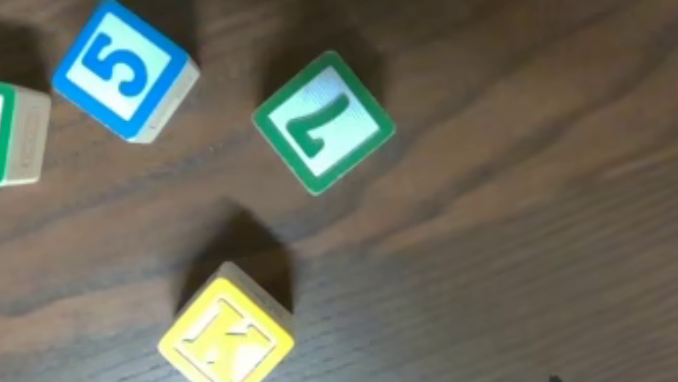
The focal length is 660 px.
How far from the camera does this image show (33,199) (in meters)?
0.213

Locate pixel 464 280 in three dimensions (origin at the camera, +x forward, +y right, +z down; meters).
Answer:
(0.228, 0.041, 0.030)

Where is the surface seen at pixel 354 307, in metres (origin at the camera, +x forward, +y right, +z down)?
(0.225, 0.004, 0.039)

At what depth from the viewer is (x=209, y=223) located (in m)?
0.219

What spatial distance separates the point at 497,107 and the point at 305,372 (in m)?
0.108

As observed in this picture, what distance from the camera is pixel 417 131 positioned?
0.225m

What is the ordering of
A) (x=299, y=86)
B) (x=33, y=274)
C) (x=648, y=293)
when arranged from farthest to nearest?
(x=648, y=293) > (x=33, y=274) > (x=299, y=86)

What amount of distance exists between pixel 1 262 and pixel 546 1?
19.9 cm

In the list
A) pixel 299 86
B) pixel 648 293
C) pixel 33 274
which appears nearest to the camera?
pixel 299 86

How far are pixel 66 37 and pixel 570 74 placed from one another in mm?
164

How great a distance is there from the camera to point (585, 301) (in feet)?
0.763

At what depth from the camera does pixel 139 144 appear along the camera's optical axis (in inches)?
8.49

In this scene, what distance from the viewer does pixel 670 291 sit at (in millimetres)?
235

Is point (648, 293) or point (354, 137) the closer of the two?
point (354, 137)

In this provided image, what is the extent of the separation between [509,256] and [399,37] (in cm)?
8.0

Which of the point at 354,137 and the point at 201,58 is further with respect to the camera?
the point at 201,58

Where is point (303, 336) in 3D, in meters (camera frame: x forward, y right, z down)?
(0.224, -0.013, 0.049)

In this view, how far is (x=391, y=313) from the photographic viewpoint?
8.91 inches

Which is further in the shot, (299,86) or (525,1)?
(525,1)

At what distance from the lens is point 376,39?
8.76 inches

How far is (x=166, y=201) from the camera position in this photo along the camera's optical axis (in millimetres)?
217

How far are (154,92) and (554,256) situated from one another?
0.459 ft

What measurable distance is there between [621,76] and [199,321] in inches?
6.10
